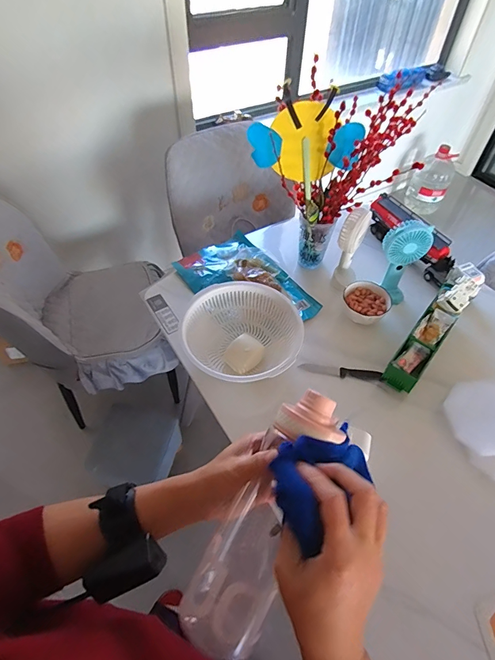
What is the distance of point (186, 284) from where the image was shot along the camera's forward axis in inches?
37.15

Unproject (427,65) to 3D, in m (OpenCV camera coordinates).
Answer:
(0.956, -1.406, 1.995)

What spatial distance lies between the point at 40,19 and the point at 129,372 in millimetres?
989

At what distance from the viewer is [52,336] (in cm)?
104.6

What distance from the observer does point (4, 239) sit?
1.079 meters

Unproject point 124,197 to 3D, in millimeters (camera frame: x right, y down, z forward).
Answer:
(-502, -540, 1533)

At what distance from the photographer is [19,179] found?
129.9cm

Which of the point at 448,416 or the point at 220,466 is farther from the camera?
the point at 448,416

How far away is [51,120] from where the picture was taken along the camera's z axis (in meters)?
1.217

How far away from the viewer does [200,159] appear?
44.45 inches

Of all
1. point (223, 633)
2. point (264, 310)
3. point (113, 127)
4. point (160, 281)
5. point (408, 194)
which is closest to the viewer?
point (223, 633)

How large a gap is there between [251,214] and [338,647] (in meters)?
1.229

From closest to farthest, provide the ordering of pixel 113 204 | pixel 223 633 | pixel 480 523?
pixel 223 633, pixel 480 523, pixel 113 204

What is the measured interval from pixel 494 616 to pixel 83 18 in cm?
162.0

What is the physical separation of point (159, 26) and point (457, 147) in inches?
78.97

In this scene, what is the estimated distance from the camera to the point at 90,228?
5.047 feet

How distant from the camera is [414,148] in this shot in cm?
222.0

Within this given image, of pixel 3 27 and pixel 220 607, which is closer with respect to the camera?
pixel 220 607

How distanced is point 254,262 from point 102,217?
881mm

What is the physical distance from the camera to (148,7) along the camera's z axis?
113.2 centimetres

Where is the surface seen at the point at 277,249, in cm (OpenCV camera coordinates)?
(8.6, -23.0, 106.9)

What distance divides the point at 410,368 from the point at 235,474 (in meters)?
0.545

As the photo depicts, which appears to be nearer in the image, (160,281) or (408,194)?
(160,281)
